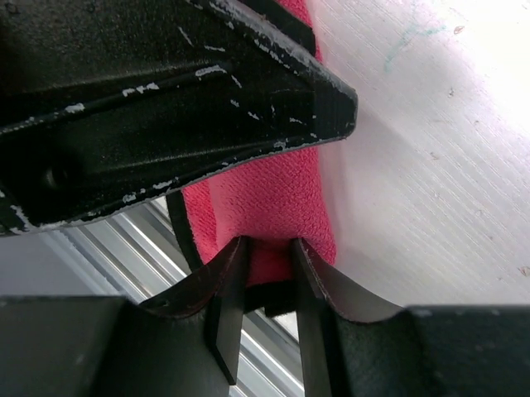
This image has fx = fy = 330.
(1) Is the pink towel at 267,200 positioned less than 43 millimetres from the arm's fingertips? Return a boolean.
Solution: True
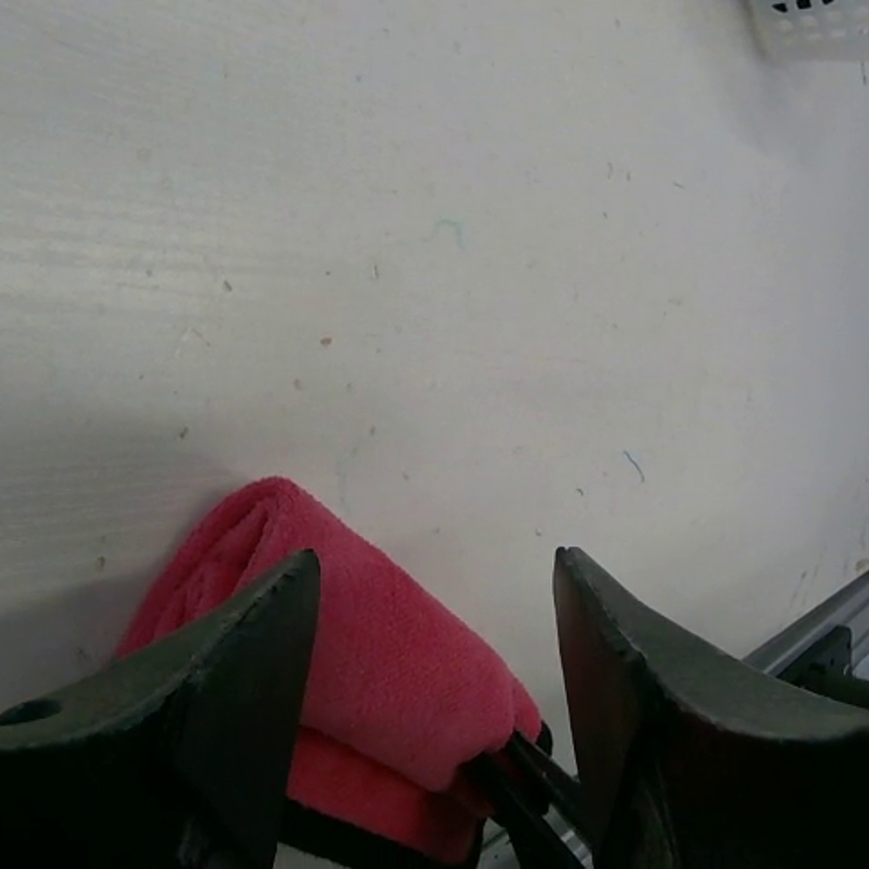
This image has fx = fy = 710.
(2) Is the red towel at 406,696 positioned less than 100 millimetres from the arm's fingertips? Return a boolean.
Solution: True
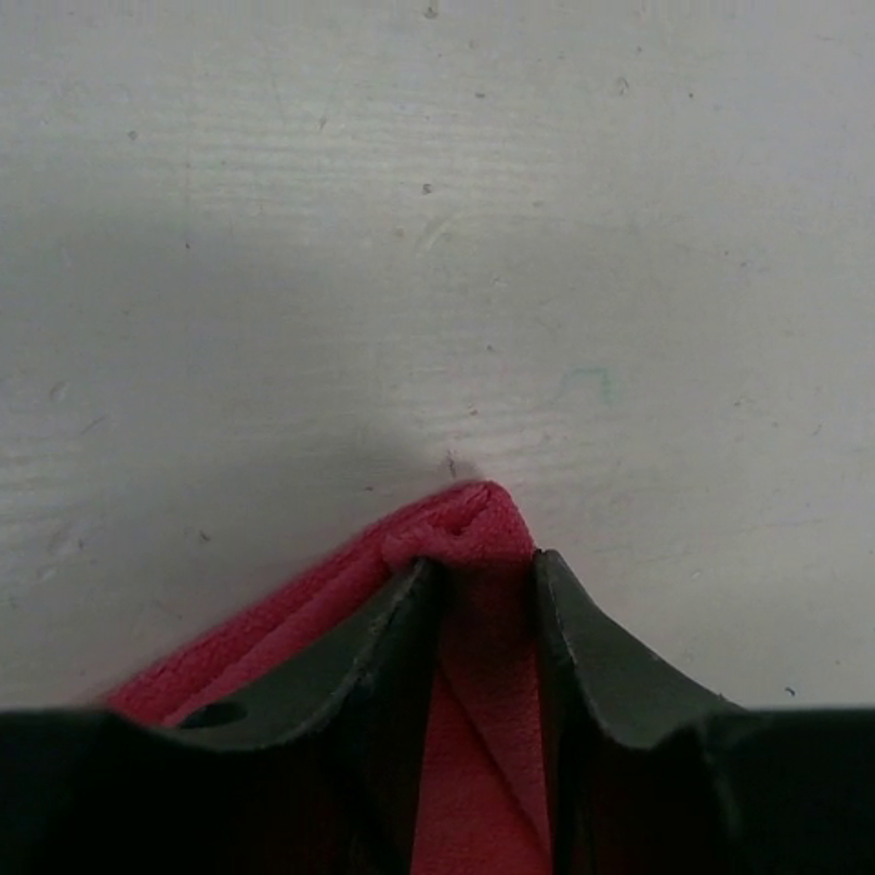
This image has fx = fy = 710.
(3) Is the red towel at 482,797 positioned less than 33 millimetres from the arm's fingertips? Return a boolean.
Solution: False
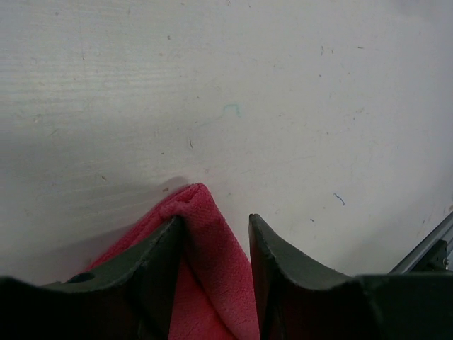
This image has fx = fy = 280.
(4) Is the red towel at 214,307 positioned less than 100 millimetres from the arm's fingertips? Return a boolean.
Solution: True
